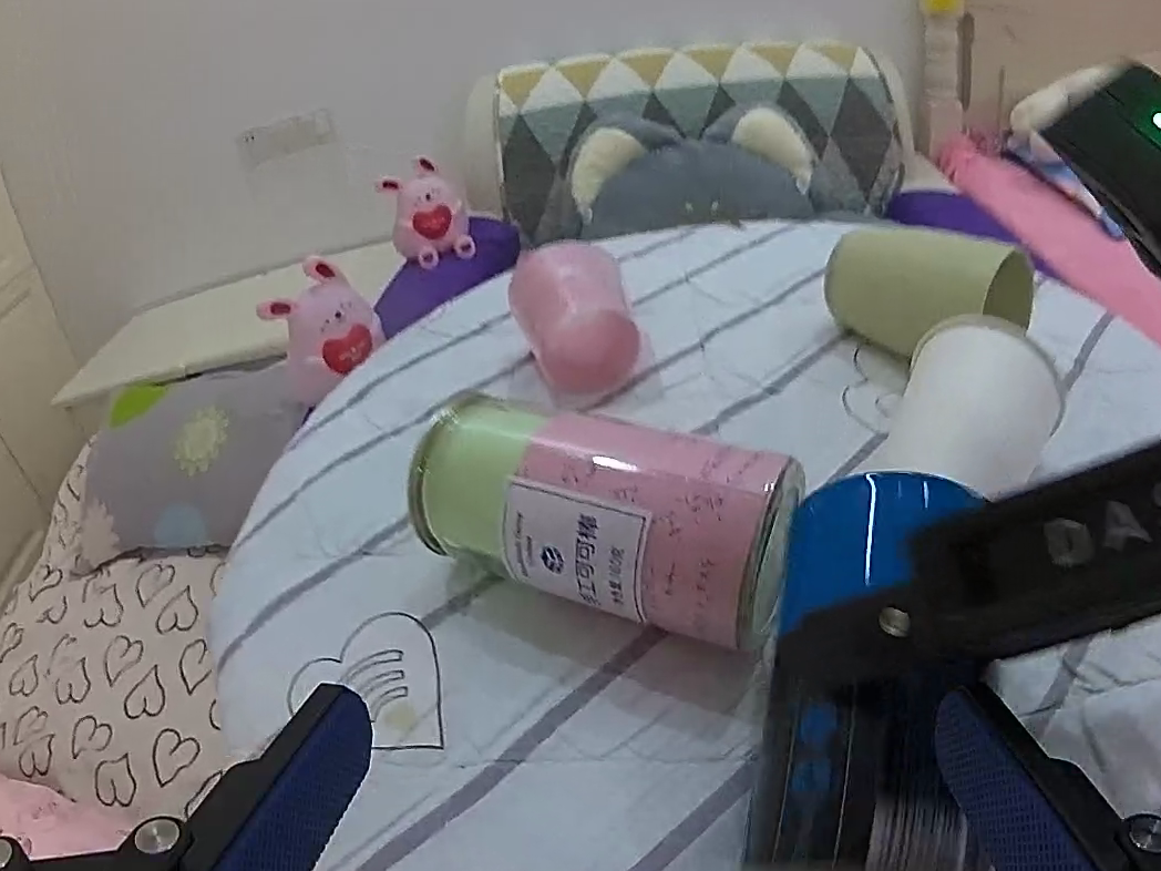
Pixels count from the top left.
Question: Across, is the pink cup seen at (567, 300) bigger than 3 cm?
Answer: yes

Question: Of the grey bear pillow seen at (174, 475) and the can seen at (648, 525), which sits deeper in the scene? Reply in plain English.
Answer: Probably the grey bear pillow.

